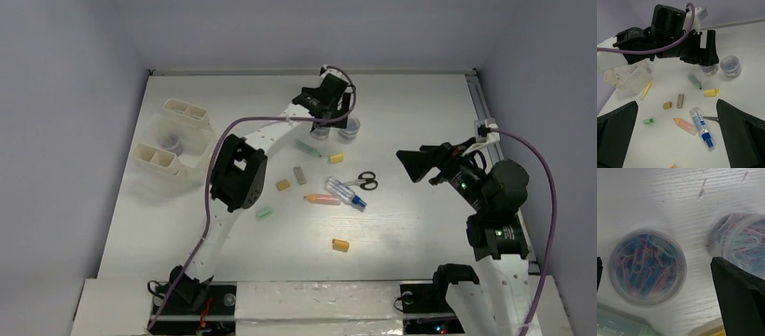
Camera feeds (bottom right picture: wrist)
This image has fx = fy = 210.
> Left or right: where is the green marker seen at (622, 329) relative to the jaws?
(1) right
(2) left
(2)
